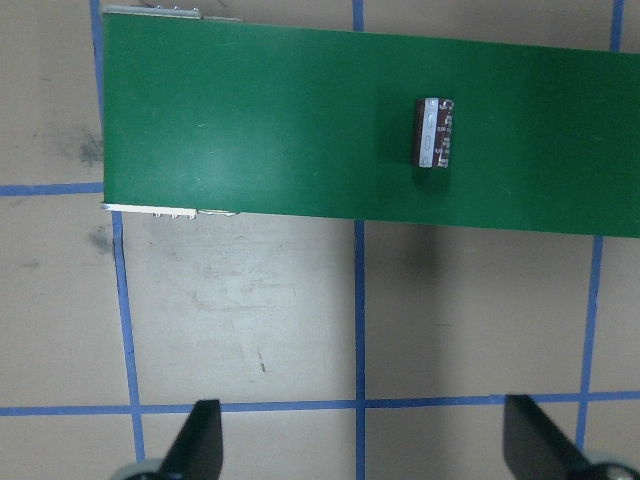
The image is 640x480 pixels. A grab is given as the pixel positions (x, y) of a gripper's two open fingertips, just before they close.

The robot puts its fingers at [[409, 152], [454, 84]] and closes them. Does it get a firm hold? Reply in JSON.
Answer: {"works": false, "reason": "slips"}

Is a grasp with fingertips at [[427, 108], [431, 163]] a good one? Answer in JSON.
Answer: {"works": false, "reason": "too_narrow"}

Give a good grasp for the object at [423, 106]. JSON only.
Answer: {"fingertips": [[400, 133], [458, 134]]}

